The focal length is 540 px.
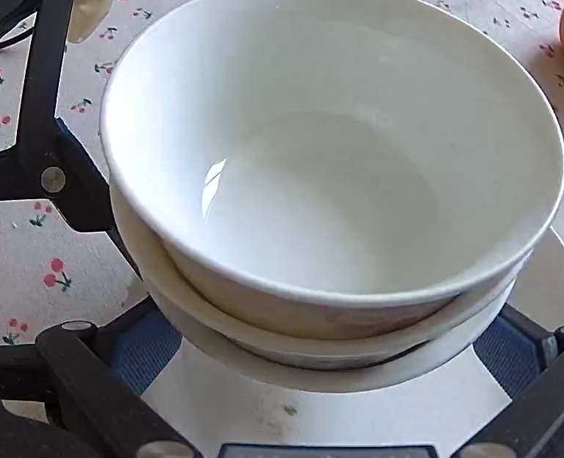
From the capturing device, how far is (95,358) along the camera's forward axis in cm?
8.5

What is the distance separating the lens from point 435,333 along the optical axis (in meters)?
0.094

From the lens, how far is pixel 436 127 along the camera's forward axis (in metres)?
0.143

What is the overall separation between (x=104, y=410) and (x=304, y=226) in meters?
0.080

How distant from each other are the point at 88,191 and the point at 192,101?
0.130ft

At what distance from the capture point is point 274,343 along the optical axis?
95mm

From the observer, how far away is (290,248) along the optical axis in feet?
0.443

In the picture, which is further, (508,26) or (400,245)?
(508,26)

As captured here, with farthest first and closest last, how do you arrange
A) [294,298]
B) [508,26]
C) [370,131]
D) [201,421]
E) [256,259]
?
[508,26] → [201,421] → [370,131] → [256,259] → [294,298]

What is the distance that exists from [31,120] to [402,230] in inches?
4.07

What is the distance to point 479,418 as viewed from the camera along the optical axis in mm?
192

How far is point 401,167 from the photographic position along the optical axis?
0.485 feet

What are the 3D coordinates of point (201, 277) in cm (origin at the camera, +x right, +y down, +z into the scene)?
(-1.4, 0.8, 9.3)

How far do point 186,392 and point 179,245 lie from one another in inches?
5.48

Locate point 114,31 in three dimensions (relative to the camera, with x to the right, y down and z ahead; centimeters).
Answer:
(-11.2, -12.7, 33.2)

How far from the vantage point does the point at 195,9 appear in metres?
0.131

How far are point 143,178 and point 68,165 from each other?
42 mm

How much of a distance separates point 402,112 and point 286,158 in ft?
0.116

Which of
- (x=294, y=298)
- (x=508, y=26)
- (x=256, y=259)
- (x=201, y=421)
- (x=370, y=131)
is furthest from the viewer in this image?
(x=508, y=26)

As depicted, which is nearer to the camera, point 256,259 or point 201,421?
point 256,259

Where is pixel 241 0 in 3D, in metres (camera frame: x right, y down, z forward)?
(-0.012, -0.061, 0.138)

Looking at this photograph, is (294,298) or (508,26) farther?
(508,26)

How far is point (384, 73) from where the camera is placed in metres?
0.149
